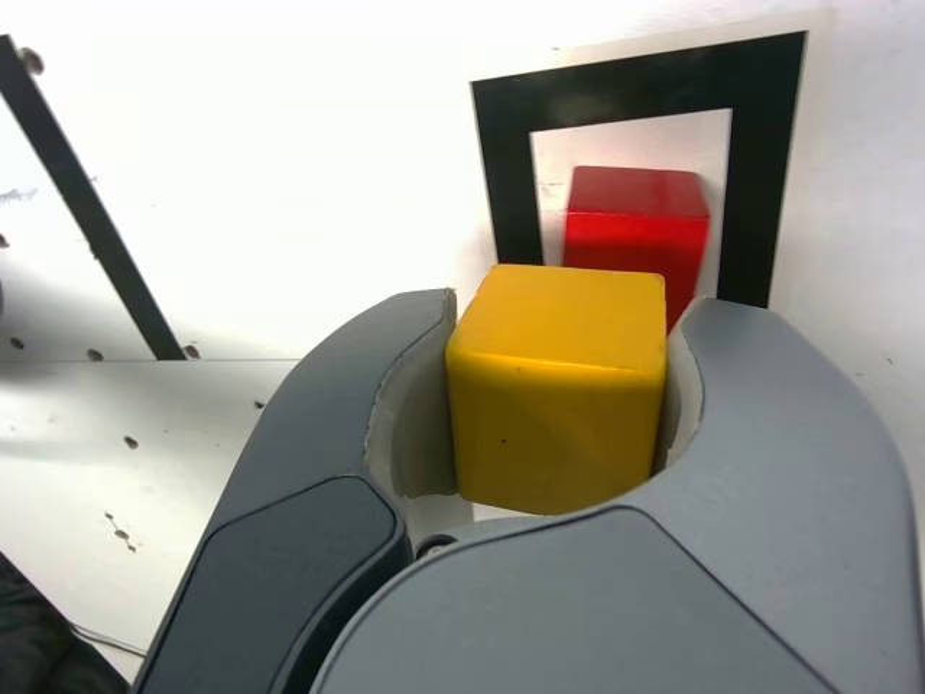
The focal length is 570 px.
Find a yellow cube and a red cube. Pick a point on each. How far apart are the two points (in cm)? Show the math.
Yellow cube: at (557, 389), depth ≈ 10.0 cm
Red cube: at (636, 223), depth ≈ 15.6 cm
Gap across the image ≈ 5.3 cm
Depth gap = 15.6 - 10.0 = 5.6 cm
Total distance = sqrt(gap across the image^2 + depth gap^2) = sqrt(5.3^2 + 5.6^2) = 7.7 cm
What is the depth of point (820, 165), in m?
0.175
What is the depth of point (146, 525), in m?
0.398
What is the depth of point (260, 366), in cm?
28.0
